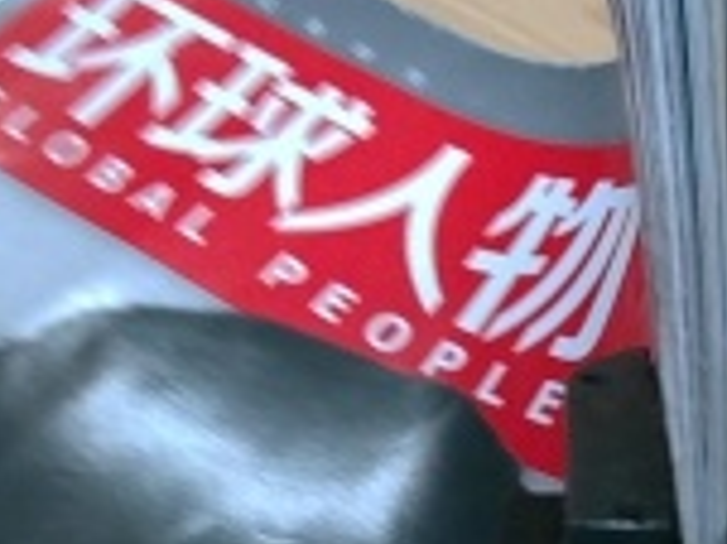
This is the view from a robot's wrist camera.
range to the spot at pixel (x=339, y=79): 19.0 centimetres
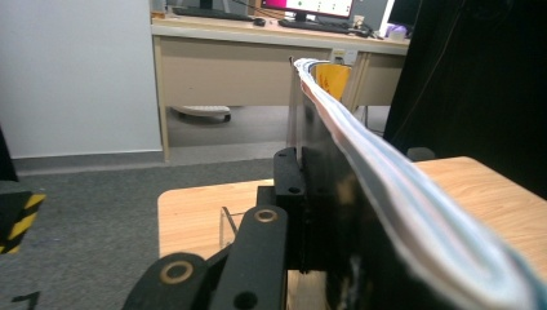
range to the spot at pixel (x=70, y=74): 124.0 centimetres
